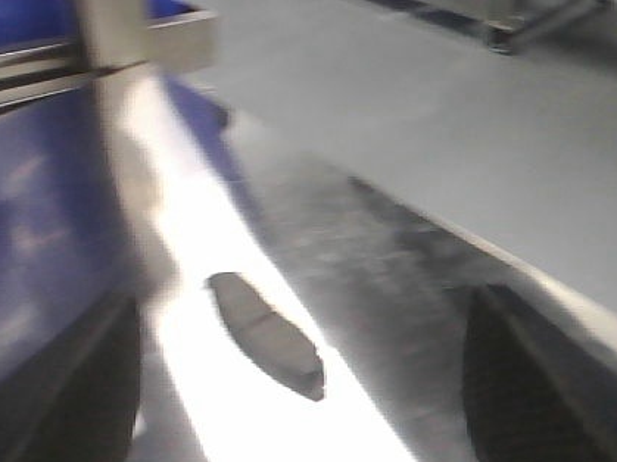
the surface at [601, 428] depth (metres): 0.08
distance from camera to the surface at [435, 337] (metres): 0.45
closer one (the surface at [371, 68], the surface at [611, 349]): surface at [611, 349]
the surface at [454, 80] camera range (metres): 2.19
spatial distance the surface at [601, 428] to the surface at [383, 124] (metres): 1.95
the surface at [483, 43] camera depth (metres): 2.41
